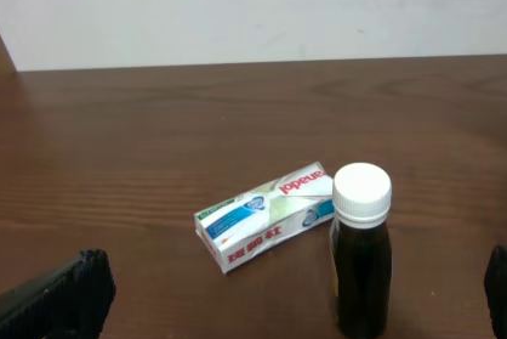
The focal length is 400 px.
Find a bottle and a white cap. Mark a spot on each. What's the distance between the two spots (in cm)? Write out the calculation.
Bottle: pixel (360, 246), depth ≈ 20.0 cm
White cap: pixel (363, 182), depth ≈ 19.7 cm
Difference in the image plane ≈ 3.3 cm
Depth difference = 20.0 - 19.7 = 0.3 cm
Total distance = sqrt(difference in the image plane^2 + depth difference^2) = sqrt(3.3^2 + 0.3^2) = 3.3 cm
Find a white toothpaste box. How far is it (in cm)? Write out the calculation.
Pixel: (250, 222)
Edge pixels: (256, 189), (282, 241)
Size in the image = sqrt((282 - 256)^2 + (241 - 189)^2) = 58 px
Actual size ≈ 4.5 cm
Depth = focal length * actual size / size in the image = 400 * 4.5 / 58 = 31.0 cm
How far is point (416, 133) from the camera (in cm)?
42.9
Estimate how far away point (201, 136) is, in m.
0.459
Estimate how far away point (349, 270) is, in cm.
20.8
